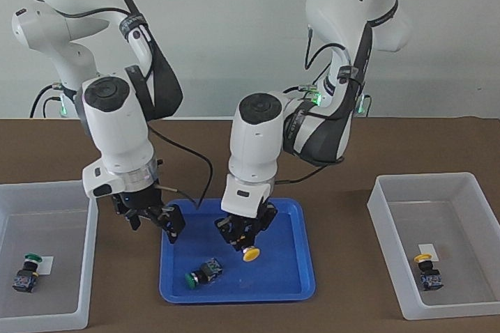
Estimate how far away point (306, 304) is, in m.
0.92
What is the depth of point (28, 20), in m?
1.06
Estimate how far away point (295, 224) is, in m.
1.02
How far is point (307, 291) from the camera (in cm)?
92.2
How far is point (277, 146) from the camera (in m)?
0.71
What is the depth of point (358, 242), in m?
1.01
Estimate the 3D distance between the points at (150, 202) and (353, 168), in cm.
61.6
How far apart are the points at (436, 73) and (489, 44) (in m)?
0.22
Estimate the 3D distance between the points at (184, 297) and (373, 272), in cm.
42.7
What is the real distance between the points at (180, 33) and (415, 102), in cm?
117.5
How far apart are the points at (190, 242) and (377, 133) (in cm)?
63.1
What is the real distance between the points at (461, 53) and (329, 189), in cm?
122.6
